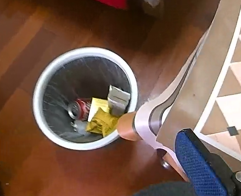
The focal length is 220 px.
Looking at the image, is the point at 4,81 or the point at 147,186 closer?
the point at 147,186

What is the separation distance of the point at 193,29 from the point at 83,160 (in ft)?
2.156

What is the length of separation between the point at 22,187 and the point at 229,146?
0.700 metres

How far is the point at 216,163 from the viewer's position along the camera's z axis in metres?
0.089

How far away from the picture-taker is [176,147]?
0.396 feet

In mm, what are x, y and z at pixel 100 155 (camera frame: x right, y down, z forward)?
(-61, 193, 697)

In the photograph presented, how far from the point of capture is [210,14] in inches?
33.14

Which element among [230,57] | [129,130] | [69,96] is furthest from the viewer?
[69,96]

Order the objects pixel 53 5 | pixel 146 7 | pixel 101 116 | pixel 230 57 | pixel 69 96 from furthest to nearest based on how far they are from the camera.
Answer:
pixel 53 5, pixel 146 7, pixel 69 96, pixel 101 116, pixel 230 57

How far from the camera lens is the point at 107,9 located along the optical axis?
0.925m

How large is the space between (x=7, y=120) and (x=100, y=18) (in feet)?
1.959

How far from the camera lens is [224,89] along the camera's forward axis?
276 millimetres

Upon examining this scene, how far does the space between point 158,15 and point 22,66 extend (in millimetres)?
634

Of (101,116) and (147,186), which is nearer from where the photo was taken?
(101,116)

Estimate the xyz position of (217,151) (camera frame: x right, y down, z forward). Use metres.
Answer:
(0.125, 0.070, 0.252)

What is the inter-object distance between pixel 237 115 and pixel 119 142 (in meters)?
0.487

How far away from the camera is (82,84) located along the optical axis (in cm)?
61.4

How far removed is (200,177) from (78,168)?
0.652 meters

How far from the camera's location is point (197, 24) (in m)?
0.831

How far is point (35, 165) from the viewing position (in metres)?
0.710

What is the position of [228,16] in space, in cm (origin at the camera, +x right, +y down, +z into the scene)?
(18.9, -13.0, 31.7)

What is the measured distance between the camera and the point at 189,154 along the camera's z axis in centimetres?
10.5

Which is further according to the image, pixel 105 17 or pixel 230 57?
pixel 105 17
